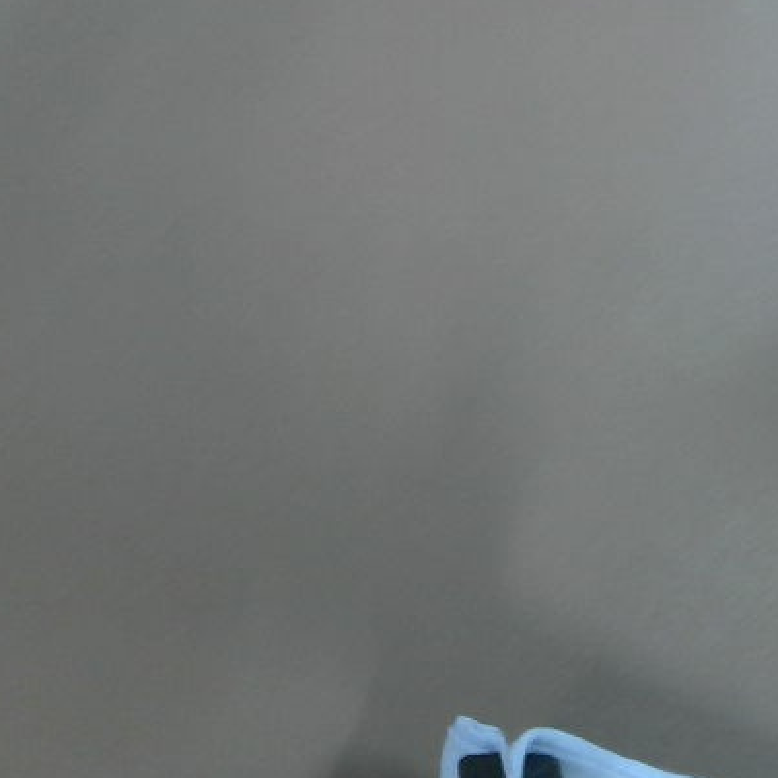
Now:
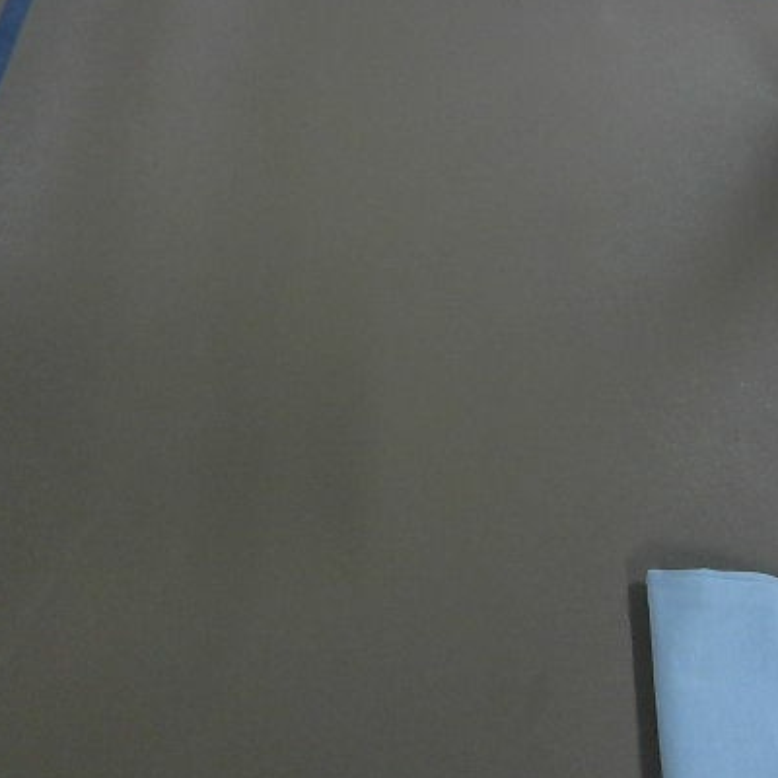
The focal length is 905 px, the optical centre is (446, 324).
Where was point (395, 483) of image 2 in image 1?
[340, 466]
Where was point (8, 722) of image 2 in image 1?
out of view
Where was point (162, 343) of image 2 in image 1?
[102, 177]
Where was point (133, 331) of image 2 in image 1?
[70, 150]
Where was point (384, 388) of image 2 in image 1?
[372, 332]
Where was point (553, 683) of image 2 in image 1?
out of view
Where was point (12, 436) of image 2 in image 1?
out of view
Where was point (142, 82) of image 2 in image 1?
out of view
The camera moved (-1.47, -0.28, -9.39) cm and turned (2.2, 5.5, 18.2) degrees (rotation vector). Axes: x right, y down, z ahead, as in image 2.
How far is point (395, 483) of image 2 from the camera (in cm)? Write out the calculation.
Match in image 1: (340, 466)
Lens distortion: small
With the camera's turn undone = (340, 466) rotated by (-2.2, -5.5, -18.2) degrees = (308, 544)
Disparity in x = 308 - 395 = -87 px
Pixels from centre = 308 - 446 = -138 px
Depth = (focal length · move right - pixels from centre · move ahead) / disparity = (905 · (-1.47) - (-138) · (-9.39)) / (-87) = (-1330.35 - 1295.82) / (-87) = -2626.17 / (-87) = 30.2 cm
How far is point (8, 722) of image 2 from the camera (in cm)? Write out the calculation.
Match in image 1: out of view, so can't triangulate
Depth by eye ≈ 25.5 cm
